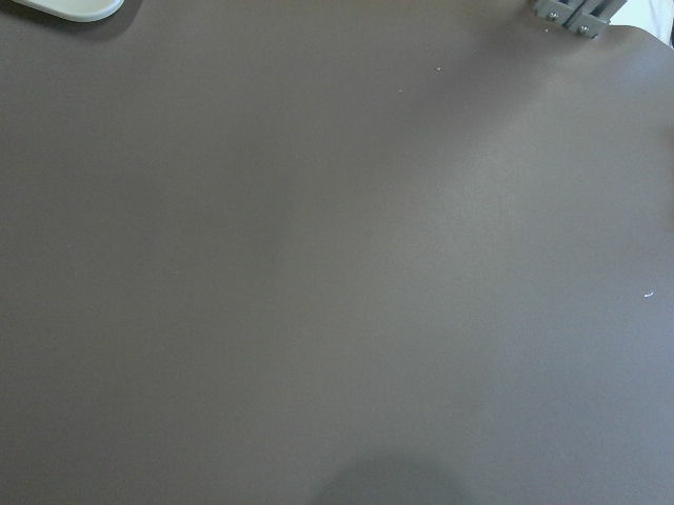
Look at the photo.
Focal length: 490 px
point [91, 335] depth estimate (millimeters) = 330
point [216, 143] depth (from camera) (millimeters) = 381
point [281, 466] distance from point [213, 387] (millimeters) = 70
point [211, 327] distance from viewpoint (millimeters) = 345
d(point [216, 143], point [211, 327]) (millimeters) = 143
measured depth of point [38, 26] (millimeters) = 381
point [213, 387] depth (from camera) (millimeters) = 335
